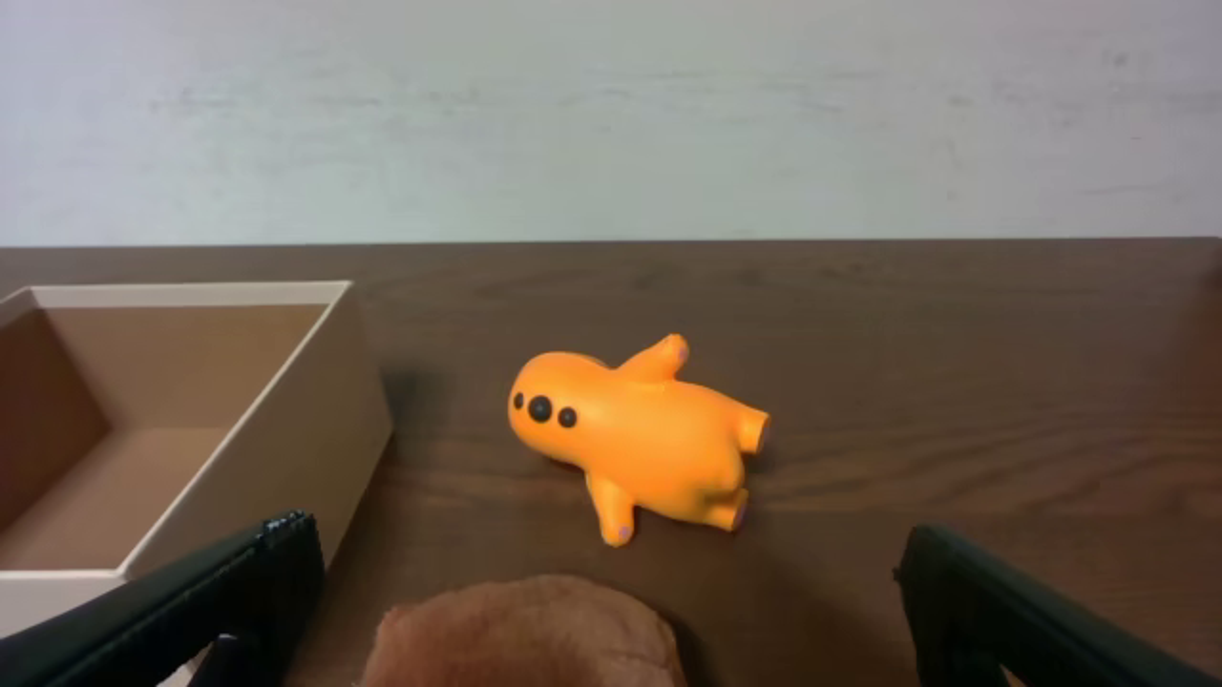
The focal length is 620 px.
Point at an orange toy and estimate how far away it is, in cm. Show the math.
Location: (655, 436)
Edge pixels: (545, 453), (766, 423)
Apparent size = √((766 - 545)² + (453 - 423)²) = 223 px
Actual size ≈ 11.3 cm
Depth = focal length × actual size / apparent size = 620 × 11.3 / 223 = 31.4 cm
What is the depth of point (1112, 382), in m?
0.40
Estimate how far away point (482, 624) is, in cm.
18.0
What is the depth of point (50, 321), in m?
0.34
